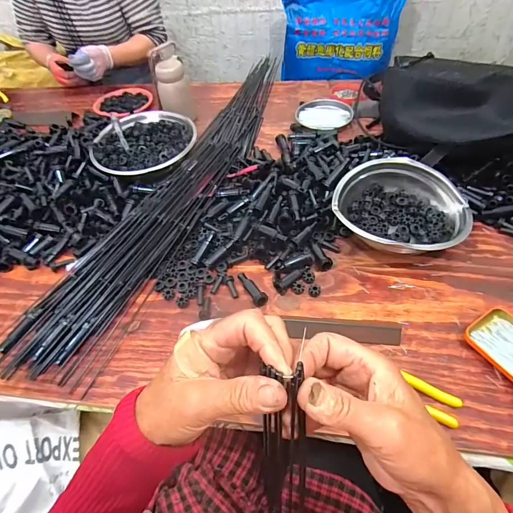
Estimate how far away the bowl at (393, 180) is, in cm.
58.8
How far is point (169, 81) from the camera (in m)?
0.844
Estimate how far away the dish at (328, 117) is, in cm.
86.0
